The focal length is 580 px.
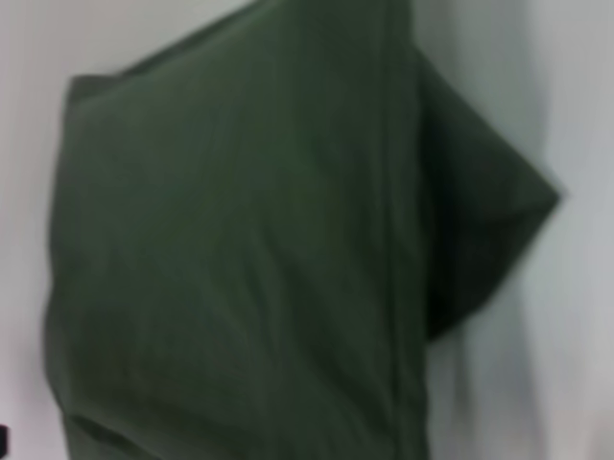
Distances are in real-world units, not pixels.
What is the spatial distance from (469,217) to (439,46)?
84mm

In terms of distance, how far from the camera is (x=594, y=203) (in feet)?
0.69

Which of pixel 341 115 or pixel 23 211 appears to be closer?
pixel 341 115

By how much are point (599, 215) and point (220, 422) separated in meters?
0.18

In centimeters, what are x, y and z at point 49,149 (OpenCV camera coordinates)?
(-20.9, -6.6, 46.7)

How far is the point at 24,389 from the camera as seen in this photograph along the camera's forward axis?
44.1 centimetres

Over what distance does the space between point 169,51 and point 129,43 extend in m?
0.06

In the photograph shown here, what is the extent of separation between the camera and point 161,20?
40.1 cm

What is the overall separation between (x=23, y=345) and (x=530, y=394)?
38.2 cm

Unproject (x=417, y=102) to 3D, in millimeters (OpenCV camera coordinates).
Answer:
(39, -48, 216)

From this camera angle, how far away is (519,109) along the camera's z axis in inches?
9.18

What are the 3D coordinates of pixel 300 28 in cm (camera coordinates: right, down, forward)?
(-0.5, -8.2, 23.5)

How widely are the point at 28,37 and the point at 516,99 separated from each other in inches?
17.79

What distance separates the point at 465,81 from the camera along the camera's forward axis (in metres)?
0.25

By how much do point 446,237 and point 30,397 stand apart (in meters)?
0.35

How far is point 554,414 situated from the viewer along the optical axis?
212 mm

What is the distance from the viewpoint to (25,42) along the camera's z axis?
1.701 ft

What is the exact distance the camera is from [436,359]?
0.24 meters

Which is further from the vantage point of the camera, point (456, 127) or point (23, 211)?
point (23, 211)

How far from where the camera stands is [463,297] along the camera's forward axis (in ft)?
0.76
